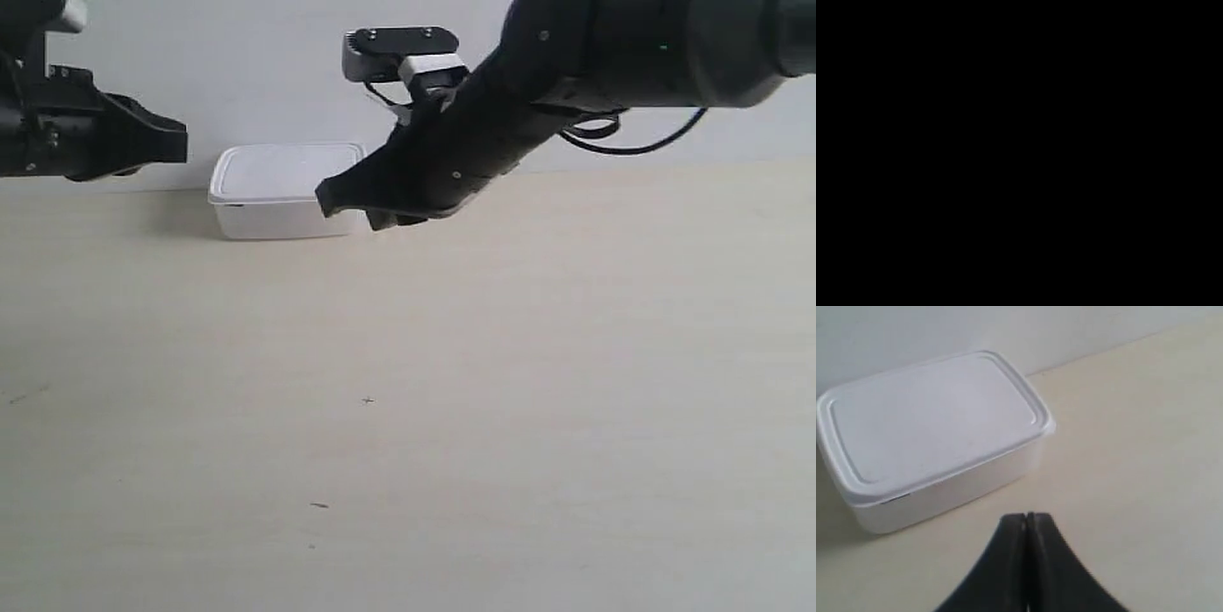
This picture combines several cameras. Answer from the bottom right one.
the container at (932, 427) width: 19 centimeters.
